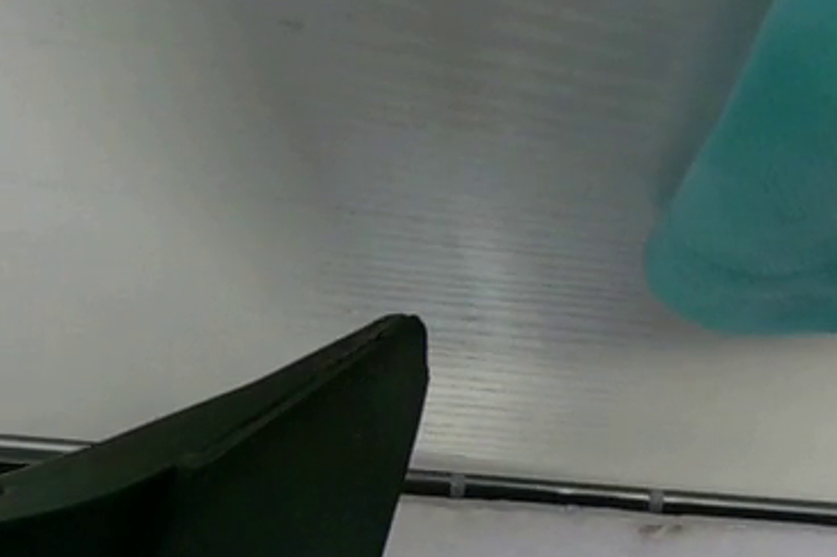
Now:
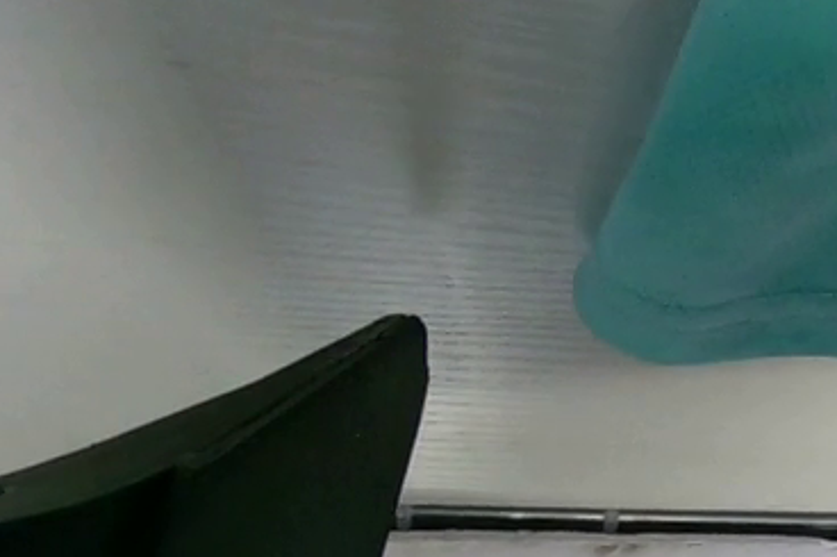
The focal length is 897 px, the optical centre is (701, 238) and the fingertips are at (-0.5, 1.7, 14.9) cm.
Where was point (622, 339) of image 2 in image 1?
[688, 308]
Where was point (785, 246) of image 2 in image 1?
out of view
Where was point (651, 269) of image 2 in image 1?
[720, 241]
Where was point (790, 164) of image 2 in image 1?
out of view
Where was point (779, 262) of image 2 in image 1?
out of view
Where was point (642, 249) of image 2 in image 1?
[712, 221]
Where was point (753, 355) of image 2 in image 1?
[817, 330]
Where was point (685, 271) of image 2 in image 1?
[753, 244]
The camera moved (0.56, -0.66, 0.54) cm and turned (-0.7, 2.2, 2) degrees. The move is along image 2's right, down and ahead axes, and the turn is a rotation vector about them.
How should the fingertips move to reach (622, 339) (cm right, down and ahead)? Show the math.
Match in image 1: (688, 308)
Lens distortion: small
With the camera's turn undone = (688, 308) rotated by (0.7, -2.2, -2) degrees = (656, 298)
Disparity in y = 298 - 339 = -41 px
Pixels from centre = 298 - 238 = 60 px
Depth = (focal length * move down - pixels from centre * move ahead) / disparity = (897 * (-0.66) - 60 * 0.54) / (-41) = (-592.02 - 32.4) / (-41) = -624.42 / (-41) = 15.2 cm
Right of the camera = (x - centre x) * depth / focal length = (622 - 701) * 15.2 / 897 = -1.3 cm
Down from the camera = (y - centre y) * depth / focal length = (339 - 238) * 15.2 / 897 = 1.7 cm
Offset = (right, down, depth) - fingertips = (-1.3, 1.7, 15.2) - (-0.5, 1.7, 14.9) = (-0.8, 0.0, 0.3) cm
Is that point where the fingertips would close? yes
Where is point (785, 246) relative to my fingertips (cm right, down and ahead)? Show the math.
Match in image 1: out of view, so can't triangulate
Estimated depth ≈ 15.2 cm
Right of the camera = (x - centre x) * depth / focal length = (785 - 701) * 15.2 / 897 = 1.4 cm
Down from the camera = (y - centre y) * depth / focal length = (246 - 238) * 15.2 / 897 = 0.1 cm
Offset = (right, down, depth) - fingertips = (1.4, 0.1, 15.2) - (-0.5, 1.7, 14.9) = (1.9, -1.6, 0.3) cm
Is that point where the fingertips would close? maybe
